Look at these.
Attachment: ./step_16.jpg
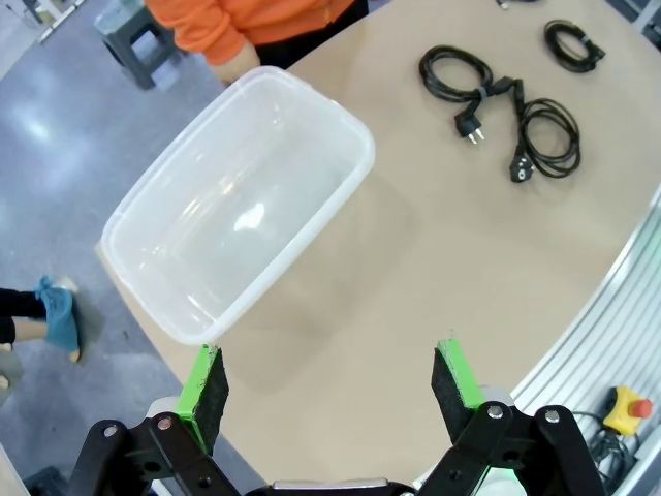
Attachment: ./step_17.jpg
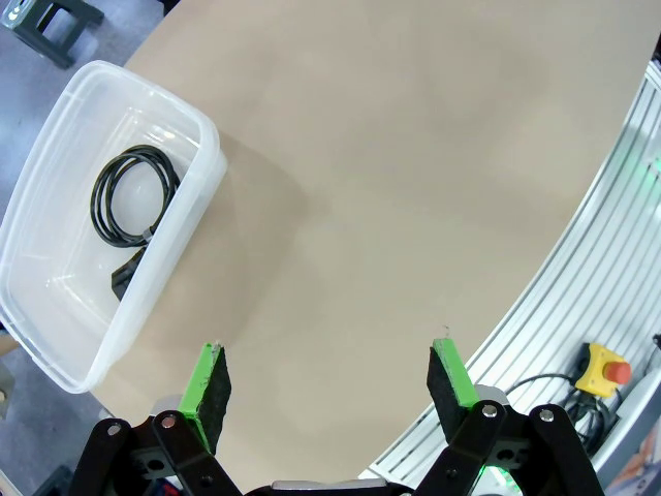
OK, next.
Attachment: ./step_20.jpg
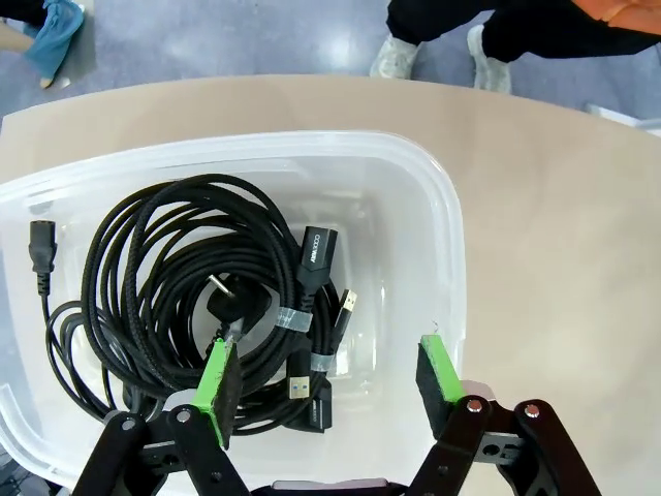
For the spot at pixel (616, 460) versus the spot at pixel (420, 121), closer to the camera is the spot at pixel (420, 121).
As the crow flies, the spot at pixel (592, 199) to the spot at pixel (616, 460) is 32 cm.
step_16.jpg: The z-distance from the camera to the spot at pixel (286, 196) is 52 cm.
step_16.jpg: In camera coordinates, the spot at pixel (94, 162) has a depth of 162 cm.
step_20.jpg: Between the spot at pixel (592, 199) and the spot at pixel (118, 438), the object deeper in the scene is the spot at pixel (592, 199).
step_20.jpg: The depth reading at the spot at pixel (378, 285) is 26 cm.
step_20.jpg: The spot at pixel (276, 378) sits 24 cm from the camera.
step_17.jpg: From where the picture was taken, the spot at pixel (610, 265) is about 54 cm away.
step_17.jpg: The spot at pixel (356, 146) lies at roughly 41 cm from the camera.
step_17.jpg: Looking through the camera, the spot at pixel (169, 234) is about 32 cm away.
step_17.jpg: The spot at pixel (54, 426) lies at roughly 138 cm from the camera.
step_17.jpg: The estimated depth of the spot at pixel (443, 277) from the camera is 41 cm.
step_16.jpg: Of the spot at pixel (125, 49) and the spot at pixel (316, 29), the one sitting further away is the spot at pixel (125, 49).
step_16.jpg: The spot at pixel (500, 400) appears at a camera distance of 10 cm.
